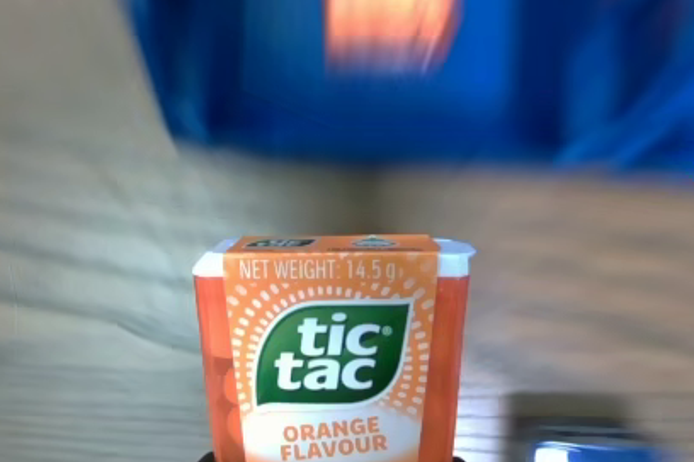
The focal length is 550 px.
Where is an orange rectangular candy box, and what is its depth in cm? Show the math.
Location: (332, 309)
Endpoints: (210, 413), (455, 413)
Apparent size = 455 - 210 = 245 px
Physical size ≈ 3.1 cm
Depth = focal length * physical size / apparent size = 550 * 3.1 / 245 = 7.0 cm
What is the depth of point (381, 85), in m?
0.168
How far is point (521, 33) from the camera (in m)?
0.168
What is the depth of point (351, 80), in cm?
16.8
